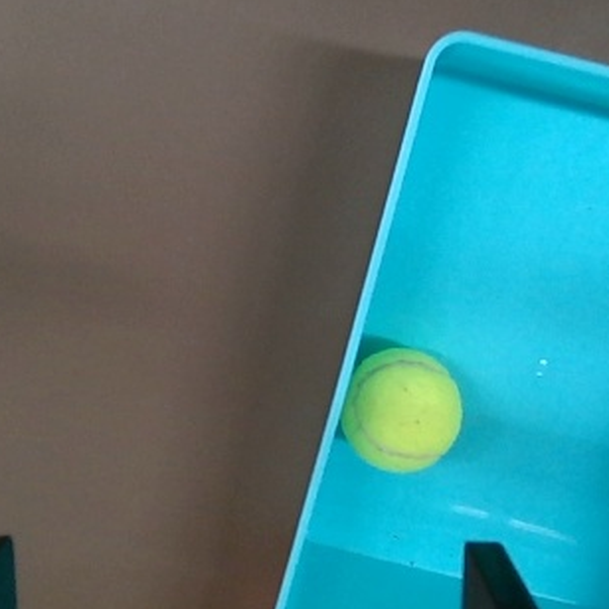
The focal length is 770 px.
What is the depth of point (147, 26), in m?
0.397
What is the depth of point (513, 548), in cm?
46.6
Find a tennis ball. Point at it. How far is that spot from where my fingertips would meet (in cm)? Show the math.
Where the fingertips would meet: at (245, 558), depth ≈ 16.4 cm
Tennis ball: at (402, 404), depth ≈ 38.0 cm
Ahead = object depth - fingertip depth = 38.0 - 16.4 = 21.6 cm
Right of the fingertips ≈ 6.4 cm
Down from the fingertips ≈ 0.2 cm
Straight-line distance = sqrt(ahead^2 + right^2 + down^2) = sqrt(21.6^2 + 6.4^2 + 0.2^2) = 22.5 cm
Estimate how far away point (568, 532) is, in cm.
46.0
